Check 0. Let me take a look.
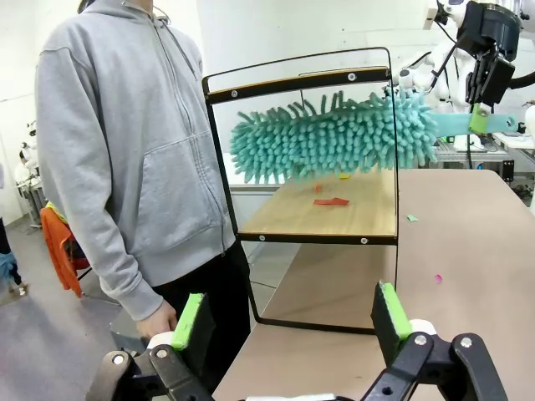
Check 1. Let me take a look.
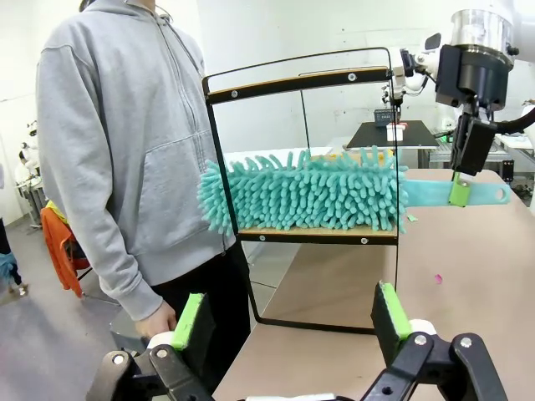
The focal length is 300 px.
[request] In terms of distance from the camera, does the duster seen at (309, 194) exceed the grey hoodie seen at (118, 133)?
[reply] no
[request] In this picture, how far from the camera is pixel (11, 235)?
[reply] 348.2 centimetres
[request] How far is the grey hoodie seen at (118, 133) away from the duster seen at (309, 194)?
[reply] 34.9 centimetres
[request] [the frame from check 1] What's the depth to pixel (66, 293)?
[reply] 198.9 centimetres
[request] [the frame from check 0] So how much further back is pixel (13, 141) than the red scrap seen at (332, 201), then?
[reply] 331.5 centimetres
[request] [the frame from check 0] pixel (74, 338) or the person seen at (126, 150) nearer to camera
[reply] the person seen at (126, 150)
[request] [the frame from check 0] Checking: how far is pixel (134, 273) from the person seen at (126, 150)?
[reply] 21.3 centimetres
